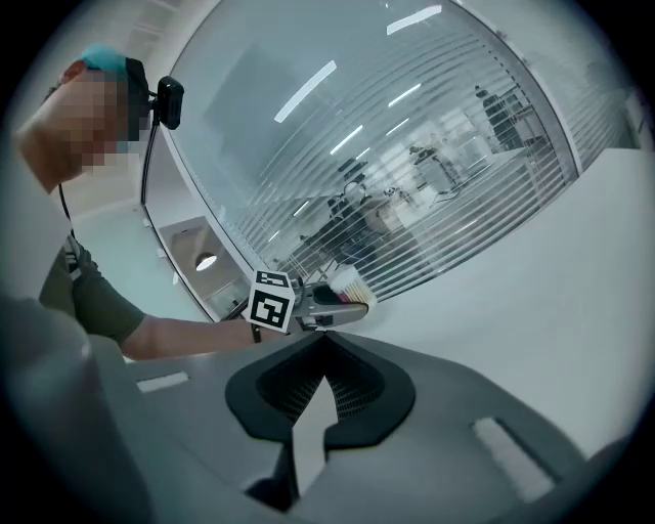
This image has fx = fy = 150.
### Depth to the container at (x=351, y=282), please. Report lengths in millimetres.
254 mm

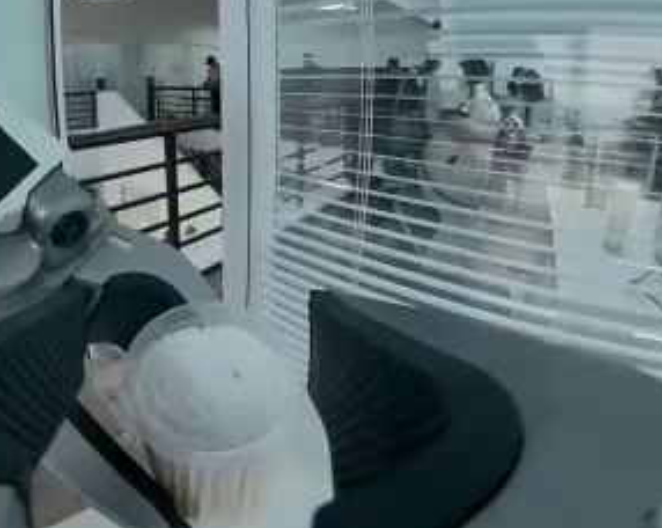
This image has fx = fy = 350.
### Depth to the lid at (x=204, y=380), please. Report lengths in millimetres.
114 mm

